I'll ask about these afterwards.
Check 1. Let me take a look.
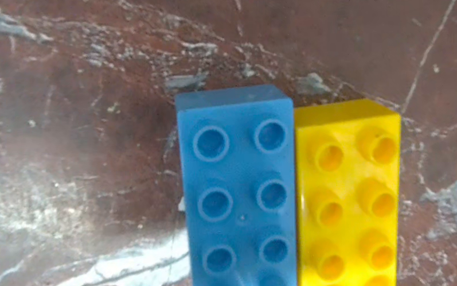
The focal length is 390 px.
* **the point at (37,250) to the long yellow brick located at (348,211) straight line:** 10 centimetres.
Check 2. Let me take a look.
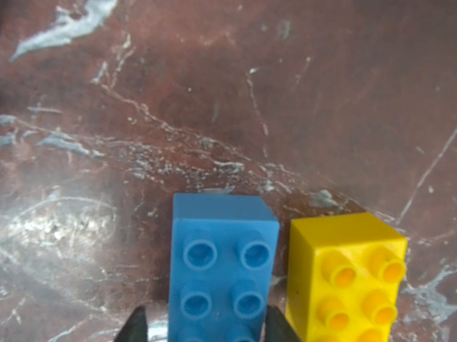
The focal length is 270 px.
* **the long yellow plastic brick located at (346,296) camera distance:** 9 centimetres.
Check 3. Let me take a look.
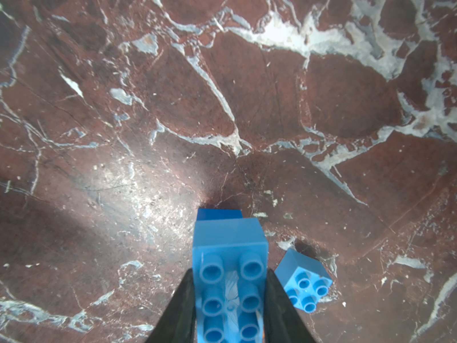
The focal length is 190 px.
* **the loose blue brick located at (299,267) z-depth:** 14 centimetres.
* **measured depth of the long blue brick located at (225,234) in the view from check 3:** 8 centimetres.
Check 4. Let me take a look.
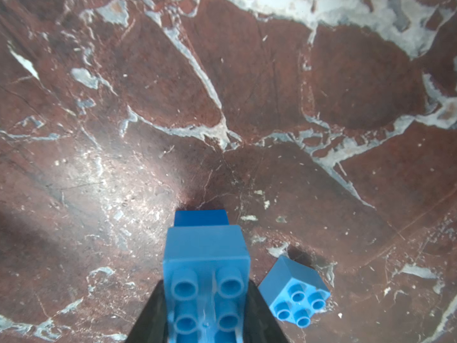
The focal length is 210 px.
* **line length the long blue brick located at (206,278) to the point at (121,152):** 8 centimetres.
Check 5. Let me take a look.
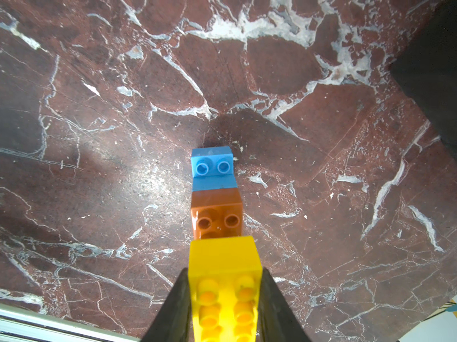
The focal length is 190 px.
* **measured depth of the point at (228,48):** 17 centimetres.
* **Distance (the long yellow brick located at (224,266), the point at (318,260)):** 26 centimetres.
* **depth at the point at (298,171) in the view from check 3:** 14 centimetres.
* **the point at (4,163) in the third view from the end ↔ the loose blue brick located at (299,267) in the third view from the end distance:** 21 centimetres.
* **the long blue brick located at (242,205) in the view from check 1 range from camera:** 11 centimetres.
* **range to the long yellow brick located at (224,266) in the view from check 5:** 8 centimetres.
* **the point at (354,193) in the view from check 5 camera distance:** 25 centimetres.
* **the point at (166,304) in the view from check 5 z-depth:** 7 centimetres.
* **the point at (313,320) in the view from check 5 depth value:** 34 centimetres.
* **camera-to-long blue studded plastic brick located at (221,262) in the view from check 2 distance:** 8 centimetres.
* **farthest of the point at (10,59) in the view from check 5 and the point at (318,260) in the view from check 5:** The point at (318,260) in the view from check 5.
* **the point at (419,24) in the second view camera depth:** 9 centimetres.
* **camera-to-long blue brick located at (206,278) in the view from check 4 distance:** 8 centimetres.
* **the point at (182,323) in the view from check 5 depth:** 7 centimetres.
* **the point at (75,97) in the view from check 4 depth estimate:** 10 centimetres.
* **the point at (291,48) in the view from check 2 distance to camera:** 9 centimetres.
